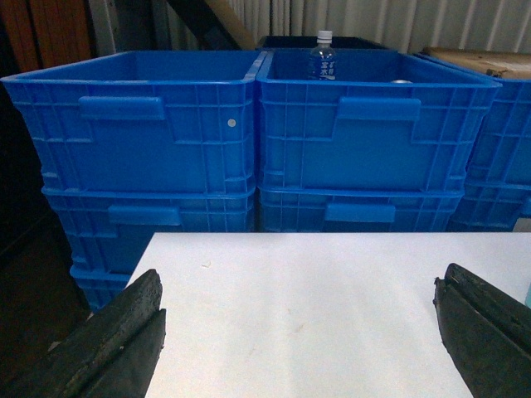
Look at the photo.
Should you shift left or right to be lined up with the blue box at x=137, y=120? My answer: left.
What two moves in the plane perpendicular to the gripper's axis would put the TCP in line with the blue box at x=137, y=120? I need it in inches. Move the gripper 6.9 inches left and 2.0 inches down.
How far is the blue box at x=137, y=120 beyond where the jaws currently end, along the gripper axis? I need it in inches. 13.7 inches or so.
